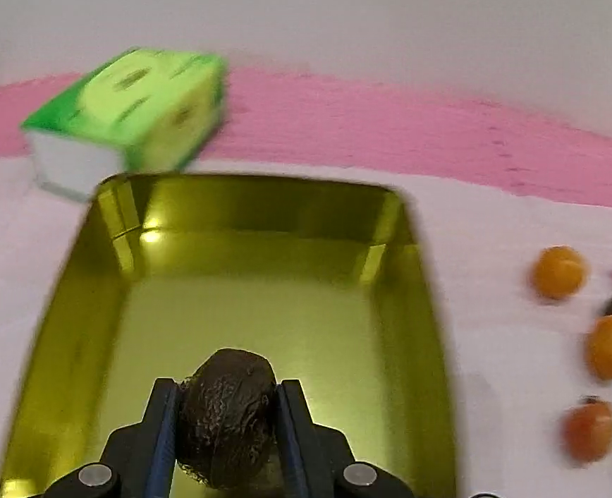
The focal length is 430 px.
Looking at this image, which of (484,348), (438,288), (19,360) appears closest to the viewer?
(19,360)

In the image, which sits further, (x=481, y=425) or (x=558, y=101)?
(x=558, y=101)

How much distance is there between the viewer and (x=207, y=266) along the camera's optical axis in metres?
0.250

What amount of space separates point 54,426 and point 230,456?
4.62 inches

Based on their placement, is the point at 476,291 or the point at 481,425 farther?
the point at 476,291

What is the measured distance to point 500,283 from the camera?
0.273m

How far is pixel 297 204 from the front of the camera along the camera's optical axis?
25.2cm

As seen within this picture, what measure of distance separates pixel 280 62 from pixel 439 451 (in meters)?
0.377

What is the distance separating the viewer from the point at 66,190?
0.911 ft

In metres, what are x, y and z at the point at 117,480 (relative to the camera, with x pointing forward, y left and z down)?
(0.070, 0.035, 0.045)

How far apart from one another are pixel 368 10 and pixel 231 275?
29.3 cm

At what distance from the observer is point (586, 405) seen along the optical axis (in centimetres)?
19.8

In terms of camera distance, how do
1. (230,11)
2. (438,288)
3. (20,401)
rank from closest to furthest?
(20,401) < (438,288) < (230,11)

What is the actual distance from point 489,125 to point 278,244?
0.903 feet

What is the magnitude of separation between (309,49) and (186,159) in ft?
0.617

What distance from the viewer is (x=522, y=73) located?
40.3 cm

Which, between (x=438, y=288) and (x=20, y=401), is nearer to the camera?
(x=20, y=401)

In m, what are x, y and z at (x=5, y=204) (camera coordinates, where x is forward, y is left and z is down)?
(0.271, 0.225, -0.039)

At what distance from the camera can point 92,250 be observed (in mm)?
212

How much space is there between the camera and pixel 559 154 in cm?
39.2

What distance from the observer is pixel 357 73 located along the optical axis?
419 mm

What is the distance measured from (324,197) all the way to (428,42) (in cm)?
25.7

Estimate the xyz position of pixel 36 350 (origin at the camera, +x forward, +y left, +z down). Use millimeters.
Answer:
(152, 112, 42)
